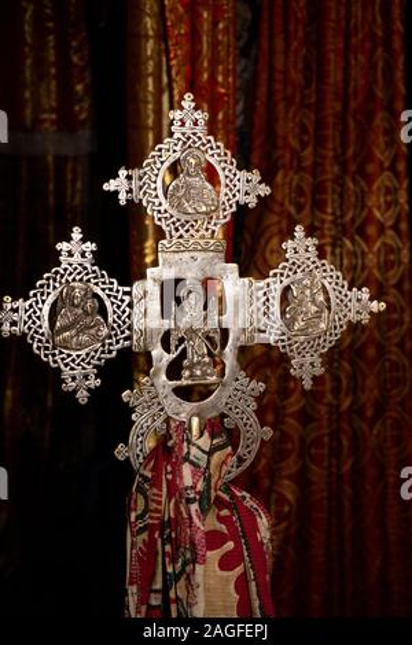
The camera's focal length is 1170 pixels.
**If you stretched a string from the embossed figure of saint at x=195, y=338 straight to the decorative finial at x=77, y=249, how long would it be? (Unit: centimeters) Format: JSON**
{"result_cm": 15.8}

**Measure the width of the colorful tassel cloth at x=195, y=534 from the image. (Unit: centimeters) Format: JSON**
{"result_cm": 15.0}

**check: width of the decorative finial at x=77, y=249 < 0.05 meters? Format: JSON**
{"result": true}

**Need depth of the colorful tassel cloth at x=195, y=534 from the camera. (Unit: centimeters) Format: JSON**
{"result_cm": 121.4}

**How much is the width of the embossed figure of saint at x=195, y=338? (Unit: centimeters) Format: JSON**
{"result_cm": 5.0}

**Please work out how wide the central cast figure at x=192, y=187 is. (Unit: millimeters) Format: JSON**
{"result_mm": 45}

